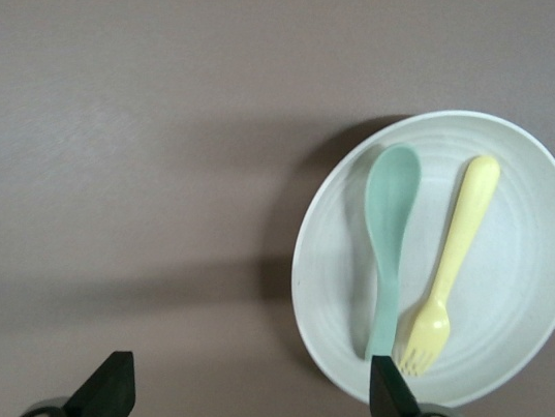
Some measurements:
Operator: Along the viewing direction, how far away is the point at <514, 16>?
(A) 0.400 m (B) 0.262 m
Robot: B
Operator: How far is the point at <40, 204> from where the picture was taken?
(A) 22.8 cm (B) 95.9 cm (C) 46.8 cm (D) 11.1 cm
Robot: A
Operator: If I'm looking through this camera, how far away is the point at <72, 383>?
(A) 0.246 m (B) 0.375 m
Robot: A
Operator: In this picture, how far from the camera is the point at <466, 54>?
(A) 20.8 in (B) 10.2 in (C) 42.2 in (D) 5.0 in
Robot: B
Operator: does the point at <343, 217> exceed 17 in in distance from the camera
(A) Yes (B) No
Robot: B
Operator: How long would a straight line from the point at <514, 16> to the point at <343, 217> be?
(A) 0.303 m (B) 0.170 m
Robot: B
